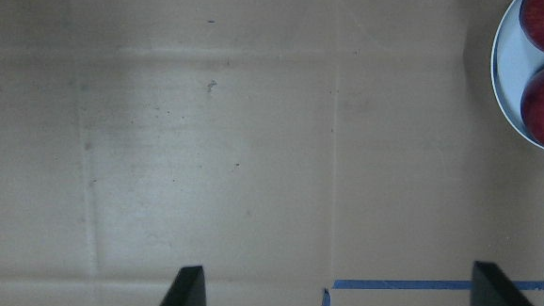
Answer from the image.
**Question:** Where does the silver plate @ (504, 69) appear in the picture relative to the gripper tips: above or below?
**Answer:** In the picture, the silver plate @ (504, 69) is above the gripper tips.

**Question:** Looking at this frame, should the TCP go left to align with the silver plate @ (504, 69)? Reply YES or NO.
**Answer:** NO

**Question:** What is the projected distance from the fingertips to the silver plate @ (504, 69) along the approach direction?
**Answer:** 0.255 meters from the fingertips.

